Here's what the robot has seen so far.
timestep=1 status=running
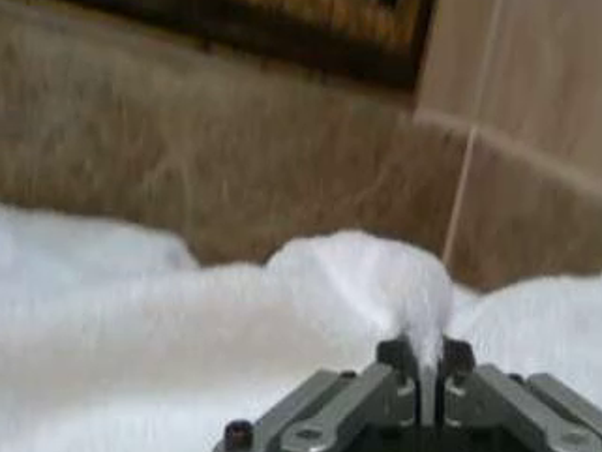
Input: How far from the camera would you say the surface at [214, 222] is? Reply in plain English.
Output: The camera is separated from the surface at [214, 222] by 16.7 inches.
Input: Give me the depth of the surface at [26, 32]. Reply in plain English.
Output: Relative to the camera, the surface at [26, 32] sits at a depth of 13.7 inches.
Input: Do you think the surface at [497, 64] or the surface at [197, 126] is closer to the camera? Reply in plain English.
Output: Between the surface at [497, 64] and the surface at [197, 126], the lens is nearest to the surface at [197, 126].
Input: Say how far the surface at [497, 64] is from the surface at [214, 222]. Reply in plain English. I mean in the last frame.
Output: As the crow flies, the surface at [497, 64] to the surface at [214, 222] is 10.6 inches.
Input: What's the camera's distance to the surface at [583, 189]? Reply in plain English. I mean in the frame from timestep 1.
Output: The camera is separated from the surface at [583, 189] by 17.1 inches.
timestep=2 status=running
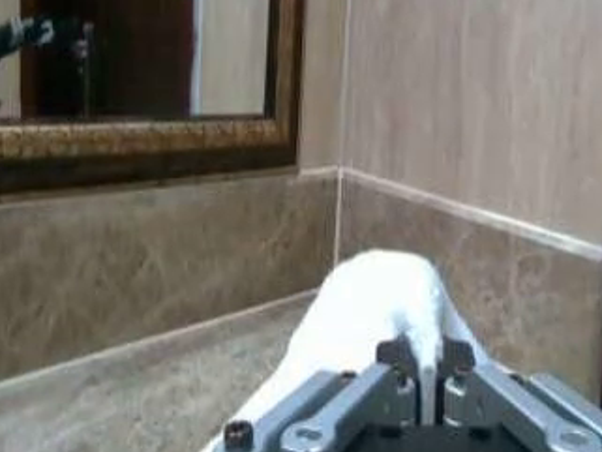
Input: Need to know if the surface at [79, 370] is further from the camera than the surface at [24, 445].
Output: yes
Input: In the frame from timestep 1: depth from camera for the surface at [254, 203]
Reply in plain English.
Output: The z-distance from the camera to the surface at [254, 203] is 17.1 inches.
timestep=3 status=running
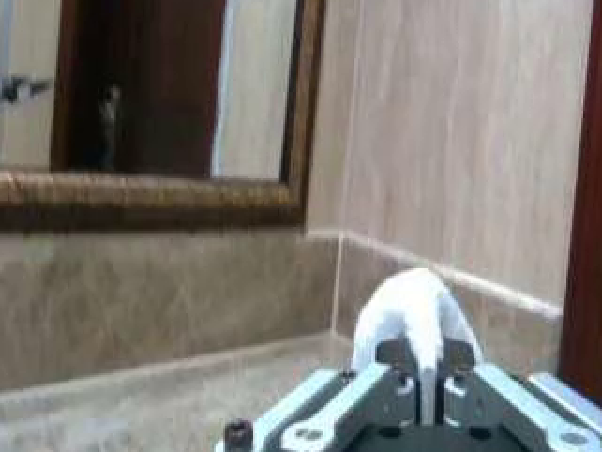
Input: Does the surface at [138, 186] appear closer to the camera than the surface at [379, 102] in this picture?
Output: yes
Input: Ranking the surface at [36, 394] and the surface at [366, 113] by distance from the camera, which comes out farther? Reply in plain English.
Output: Measured from the camera, the farther of the surface at [36, 394] and the surface at [366, 113] is the surface at [366, 113].
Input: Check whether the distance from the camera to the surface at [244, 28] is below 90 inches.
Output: yes
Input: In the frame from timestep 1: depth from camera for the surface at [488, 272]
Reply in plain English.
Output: The surface at [488, 272] sits 19.7 inches from the camera.
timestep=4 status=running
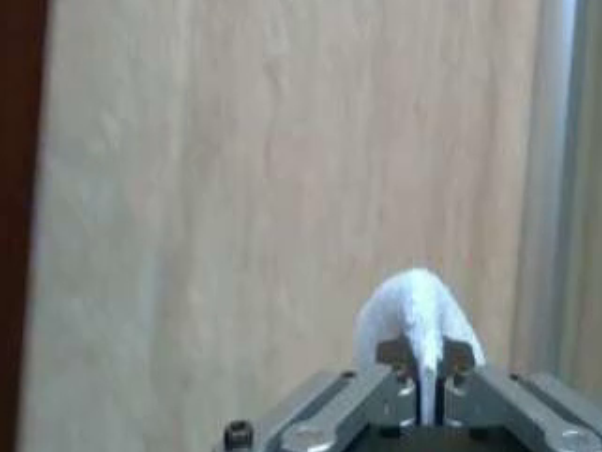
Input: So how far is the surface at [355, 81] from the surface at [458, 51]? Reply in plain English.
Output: The surface at [355, 81] and the surface at [458, 51] sit about 5.4 inches from each other.
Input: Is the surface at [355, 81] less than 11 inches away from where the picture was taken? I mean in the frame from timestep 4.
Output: no
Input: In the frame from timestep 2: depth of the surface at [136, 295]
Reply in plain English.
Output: The z-distance from the camera to the surface at [136, 295] is 25.8 inches.
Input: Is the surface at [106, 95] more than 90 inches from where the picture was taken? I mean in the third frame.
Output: no
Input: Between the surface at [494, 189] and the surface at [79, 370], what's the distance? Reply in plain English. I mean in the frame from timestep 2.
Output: The Euclidean distance from the surface at [494, 189] to the surface at [79, 370] measures 17.1 inches.
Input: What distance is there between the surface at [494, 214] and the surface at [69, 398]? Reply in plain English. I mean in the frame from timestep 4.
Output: The distance from the surface at [494, 214] to the surface at [69, 398] is 16.5 inches.
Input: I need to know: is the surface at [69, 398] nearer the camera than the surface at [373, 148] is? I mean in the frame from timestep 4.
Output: yes
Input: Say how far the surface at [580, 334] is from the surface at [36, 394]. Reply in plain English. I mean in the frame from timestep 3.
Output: Measured in 3D, the distance from the surface at [580, 334] to the surface at [36, 394] is 22.9 inches.
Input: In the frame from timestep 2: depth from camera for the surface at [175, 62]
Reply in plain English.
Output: From the lens, the surface at [175, 62] is about 46.2 inches away.
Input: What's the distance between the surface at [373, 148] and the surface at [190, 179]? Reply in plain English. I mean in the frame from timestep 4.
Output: Going straight from the surface at [373, 148] to the surface at [190, 179] covers 6.5 inches.
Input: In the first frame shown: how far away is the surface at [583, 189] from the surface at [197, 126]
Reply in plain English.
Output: The distance from the surface at [197, 126] to the surface at [583, 189] is 11.0 inches.
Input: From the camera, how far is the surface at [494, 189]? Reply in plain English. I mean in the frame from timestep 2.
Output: From the lens, the surface at [494, 189] is about 25.7 inches away.
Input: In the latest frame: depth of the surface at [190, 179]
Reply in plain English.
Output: The surface at [190, 179] has a depth from the camera of 16.1 inches.
